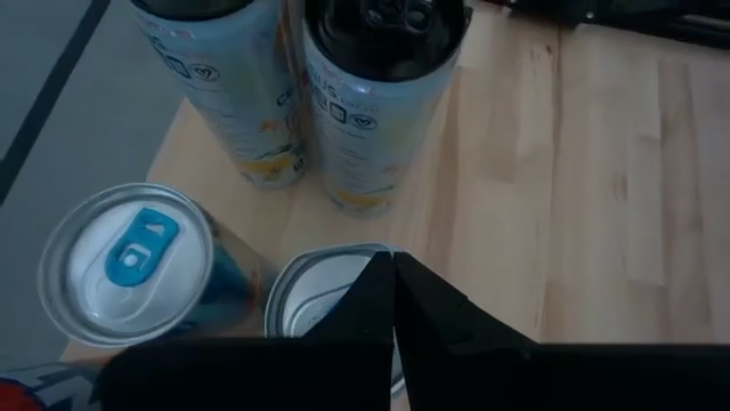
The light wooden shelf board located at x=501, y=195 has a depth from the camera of 433 millimeters.
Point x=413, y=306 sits 80 millimeters from the camera.
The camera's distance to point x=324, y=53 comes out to 120 millimeters.
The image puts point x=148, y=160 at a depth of 1288 millimeters.
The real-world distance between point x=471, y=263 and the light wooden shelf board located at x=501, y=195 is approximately 90 millimeters.
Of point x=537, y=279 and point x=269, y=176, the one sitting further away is point x=537, y=279.
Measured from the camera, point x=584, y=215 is 432 millimeters away.
